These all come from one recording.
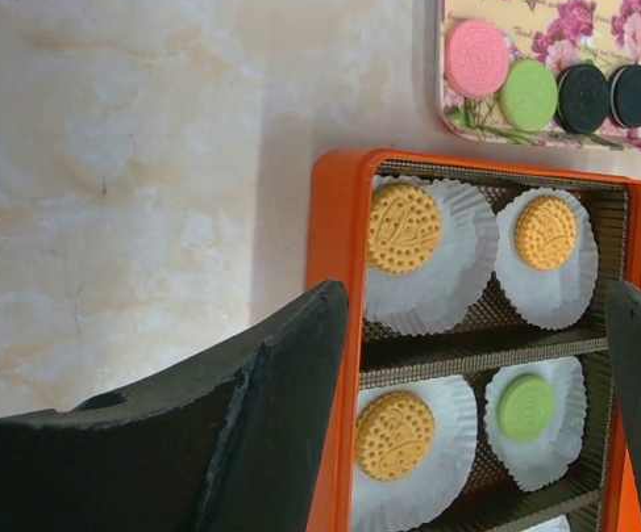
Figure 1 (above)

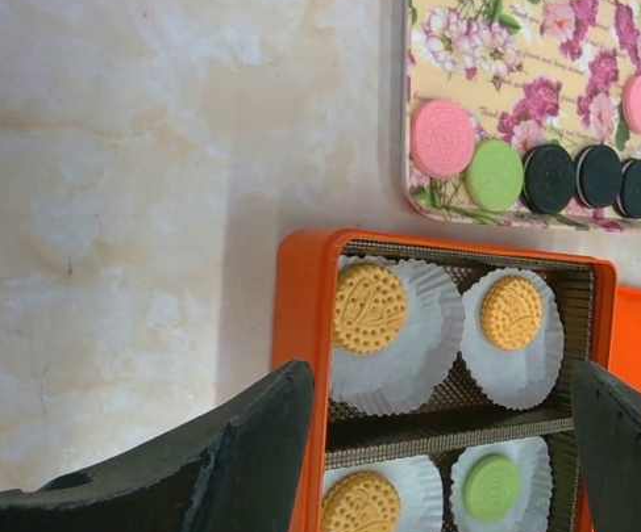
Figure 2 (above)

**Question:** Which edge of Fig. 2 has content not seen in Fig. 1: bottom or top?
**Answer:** top

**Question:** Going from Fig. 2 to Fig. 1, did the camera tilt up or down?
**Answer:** down

